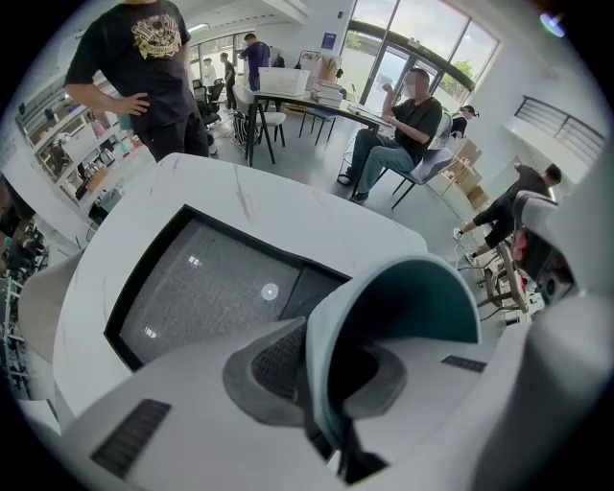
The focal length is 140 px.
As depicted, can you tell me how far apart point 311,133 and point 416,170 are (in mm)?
1737

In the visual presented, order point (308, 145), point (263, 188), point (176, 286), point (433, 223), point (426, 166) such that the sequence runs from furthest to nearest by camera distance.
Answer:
point (308, 145) > point (433, 223) > point (426, 166) > point (263, 188) > point (176, 286)

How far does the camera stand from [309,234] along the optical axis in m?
0.227

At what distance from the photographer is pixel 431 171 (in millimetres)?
1013

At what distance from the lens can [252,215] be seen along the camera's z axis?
0.226m

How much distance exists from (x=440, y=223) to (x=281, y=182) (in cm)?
237.1

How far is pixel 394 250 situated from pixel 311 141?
2291 mm

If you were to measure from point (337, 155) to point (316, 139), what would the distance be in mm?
511

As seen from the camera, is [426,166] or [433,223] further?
[433,223]

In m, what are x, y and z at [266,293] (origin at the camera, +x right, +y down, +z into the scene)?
(-0.049, 0.057, 0.167)

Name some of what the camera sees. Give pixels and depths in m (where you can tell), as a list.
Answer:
- cup [403, 308]
- dark mat [202, 289]: 0.156 m

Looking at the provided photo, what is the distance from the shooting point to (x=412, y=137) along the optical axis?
845 millimetres

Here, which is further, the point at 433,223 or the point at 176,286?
the point at 433,223

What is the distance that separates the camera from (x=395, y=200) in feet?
5.188

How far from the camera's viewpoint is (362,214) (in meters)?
0.269

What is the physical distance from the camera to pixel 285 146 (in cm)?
172.1

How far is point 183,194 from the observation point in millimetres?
222

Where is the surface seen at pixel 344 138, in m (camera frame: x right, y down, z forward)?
(0.675, -1.913, 2.149)
